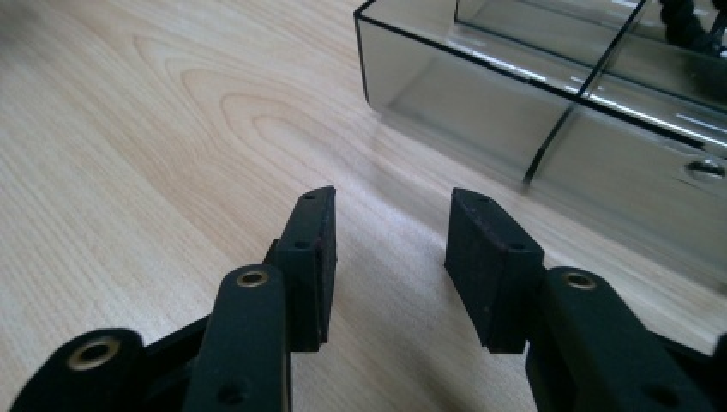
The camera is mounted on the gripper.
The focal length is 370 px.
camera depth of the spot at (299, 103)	15.4 cm
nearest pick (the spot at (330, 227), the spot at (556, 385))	the spot at (556, 385)
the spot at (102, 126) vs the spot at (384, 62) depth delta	4.5 cm
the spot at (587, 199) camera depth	11.6 cm
